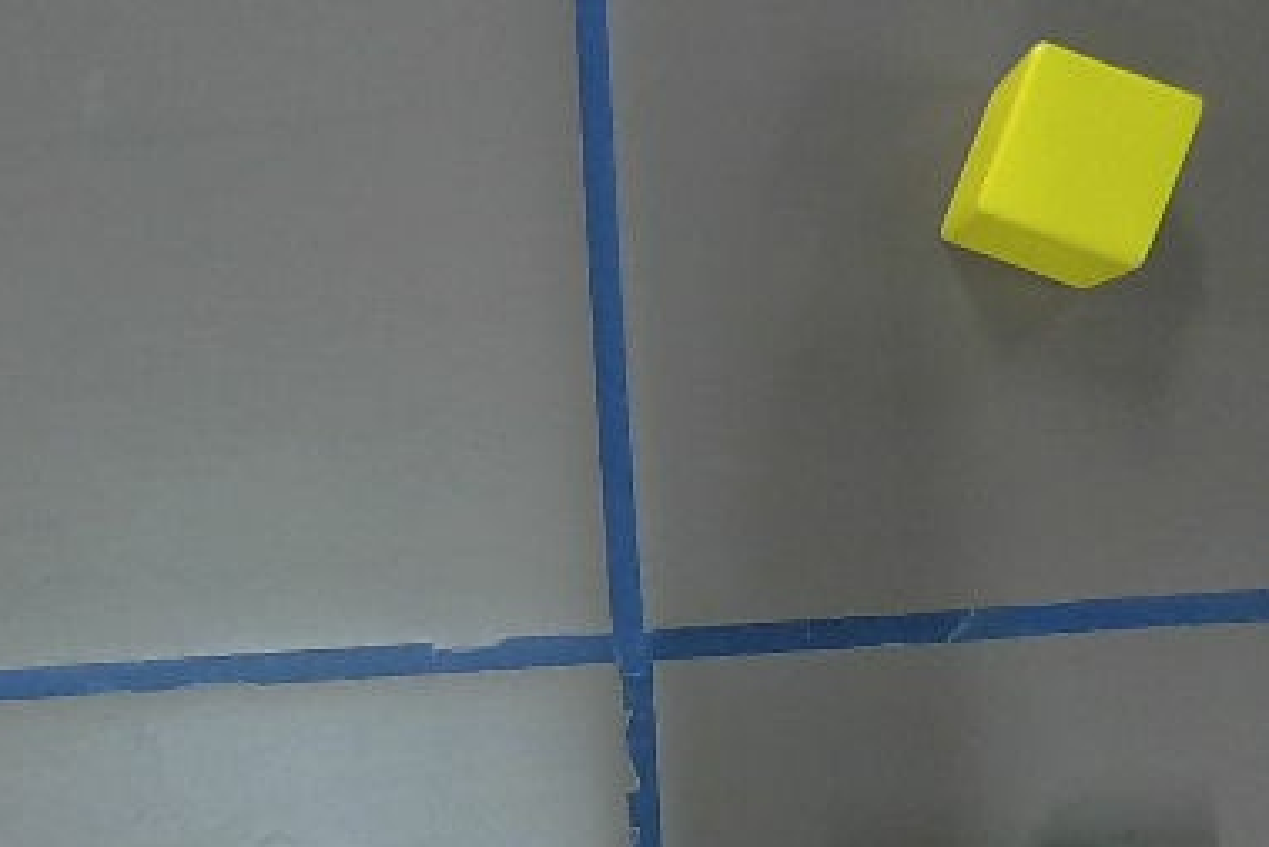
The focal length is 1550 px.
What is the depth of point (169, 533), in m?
0.490
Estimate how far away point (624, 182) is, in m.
0.478
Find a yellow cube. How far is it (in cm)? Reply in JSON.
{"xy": [1083, 145], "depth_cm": 42.5}
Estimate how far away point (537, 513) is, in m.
0.485
